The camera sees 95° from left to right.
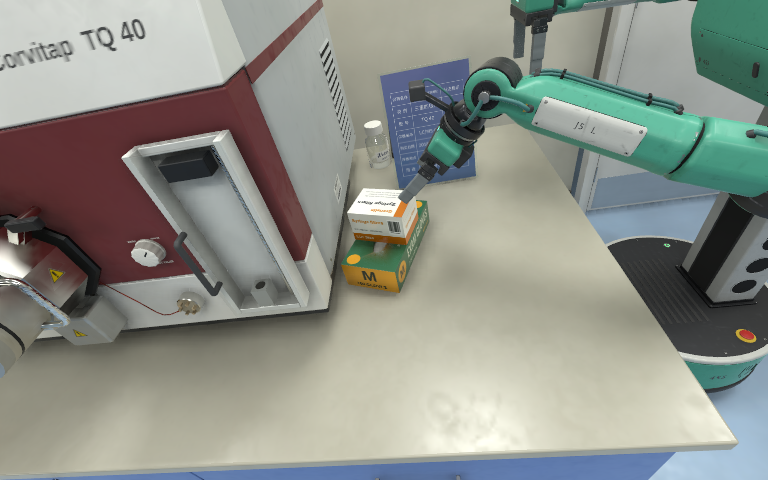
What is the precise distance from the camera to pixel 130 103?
403 mm

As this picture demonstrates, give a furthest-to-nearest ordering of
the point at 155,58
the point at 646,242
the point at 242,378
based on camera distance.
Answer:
the point at 646,242, the point at 242,378, the point at 155,58

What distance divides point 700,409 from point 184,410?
787 mm

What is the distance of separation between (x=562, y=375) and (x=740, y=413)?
117.2cm

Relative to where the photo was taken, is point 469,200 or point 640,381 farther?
point 469,200

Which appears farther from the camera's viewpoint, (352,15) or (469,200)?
(352,15)

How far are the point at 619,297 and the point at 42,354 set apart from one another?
1.19 m

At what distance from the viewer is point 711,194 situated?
1934 millimetres

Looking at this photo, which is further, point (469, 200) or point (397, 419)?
point (469, 200)

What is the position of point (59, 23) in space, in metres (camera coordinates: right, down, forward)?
(-0.341, -0.228, 0.371)

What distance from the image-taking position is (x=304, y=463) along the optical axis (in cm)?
51.8

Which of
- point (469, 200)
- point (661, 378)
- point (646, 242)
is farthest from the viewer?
point (646, 242)

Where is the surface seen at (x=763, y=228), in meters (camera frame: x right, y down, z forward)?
(1.042, -0.032, 0.967)

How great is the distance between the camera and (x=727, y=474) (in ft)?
3.49

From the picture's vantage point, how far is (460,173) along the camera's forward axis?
972 mm

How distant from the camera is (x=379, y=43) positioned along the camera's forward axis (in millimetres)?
1567

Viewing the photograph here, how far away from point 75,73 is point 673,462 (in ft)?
5.56

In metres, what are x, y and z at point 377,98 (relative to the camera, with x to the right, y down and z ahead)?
(-0.032, -0.693, 1.726)

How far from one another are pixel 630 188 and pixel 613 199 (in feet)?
0.31

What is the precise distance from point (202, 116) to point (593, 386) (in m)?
0.64

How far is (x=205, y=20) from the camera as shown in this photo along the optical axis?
14.23 inches

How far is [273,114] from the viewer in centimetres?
50.3

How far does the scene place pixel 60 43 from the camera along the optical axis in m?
0.38
